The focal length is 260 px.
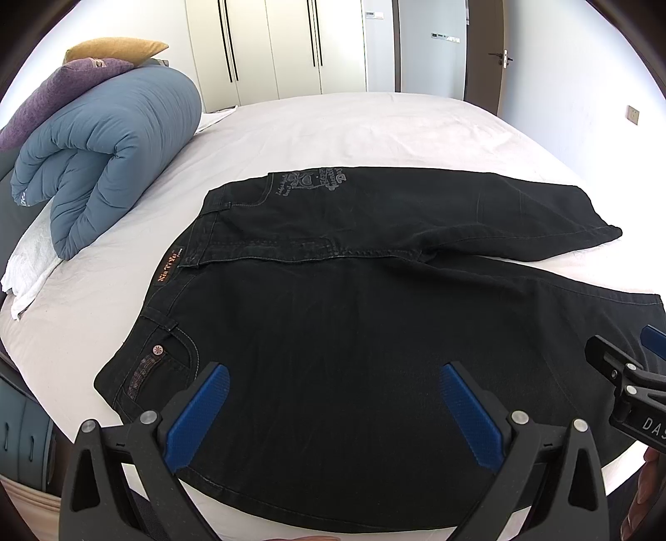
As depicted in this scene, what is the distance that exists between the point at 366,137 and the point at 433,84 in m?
3.353

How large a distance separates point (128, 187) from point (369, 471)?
1.877 ft

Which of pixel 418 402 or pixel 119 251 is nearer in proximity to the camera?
pixel 418 402

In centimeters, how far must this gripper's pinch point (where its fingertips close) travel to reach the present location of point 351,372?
4.1

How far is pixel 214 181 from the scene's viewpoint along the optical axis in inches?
15.97

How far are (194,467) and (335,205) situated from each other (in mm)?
290

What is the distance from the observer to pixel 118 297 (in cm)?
23.6

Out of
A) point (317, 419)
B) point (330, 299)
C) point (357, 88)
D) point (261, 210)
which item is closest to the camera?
point (317, 419)

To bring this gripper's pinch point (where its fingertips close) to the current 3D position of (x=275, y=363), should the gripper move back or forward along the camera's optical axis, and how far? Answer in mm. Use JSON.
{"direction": "forward", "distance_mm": 38}

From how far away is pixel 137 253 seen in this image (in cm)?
28.9

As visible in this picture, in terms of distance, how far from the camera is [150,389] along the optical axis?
0.147m

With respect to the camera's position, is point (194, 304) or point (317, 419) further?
point (194, 304)

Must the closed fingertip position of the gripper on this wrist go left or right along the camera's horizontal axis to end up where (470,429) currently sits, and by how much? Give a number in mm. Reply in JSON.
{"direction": "right", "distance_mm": 49}

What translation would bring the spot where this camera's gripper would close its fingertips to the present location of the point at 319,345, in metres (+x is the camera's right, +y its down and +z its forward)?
(-0.009, 0.007, 0.046)

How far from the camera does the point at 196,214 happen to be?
33.5cm

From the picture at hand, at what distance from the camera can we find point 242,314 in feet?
0.640

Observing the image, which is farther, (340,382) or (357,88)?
(357,88)

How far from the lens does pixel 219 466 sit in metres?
0.121

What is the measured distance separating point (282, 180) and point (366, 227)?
0.161m

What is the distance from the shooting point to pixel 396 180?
322 mm

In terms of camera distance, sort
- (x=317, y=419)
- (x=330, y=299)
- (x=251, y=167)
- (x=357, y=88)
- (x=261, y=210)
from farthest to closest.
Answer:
(x=357, y=88), (x=251, y=167), (x=261, y=210), (x=330, y=299), (x=317, y=419)

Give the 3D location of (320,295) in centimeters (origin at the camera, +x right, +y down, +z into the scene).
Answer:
(-1.0, 0.8, 20.3)

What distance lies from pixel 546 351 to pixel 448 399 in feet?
0.474

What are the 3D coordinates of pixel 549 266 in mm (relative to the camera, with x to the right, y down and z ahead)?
(251, -21, 216)

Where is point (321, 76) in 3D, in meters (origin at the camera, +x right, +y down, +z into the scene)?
(-0.112, -2.185, 2.016)

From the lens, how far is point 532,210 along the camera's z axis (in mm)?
270

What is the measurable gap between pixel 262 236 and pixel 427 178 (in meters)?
0.242
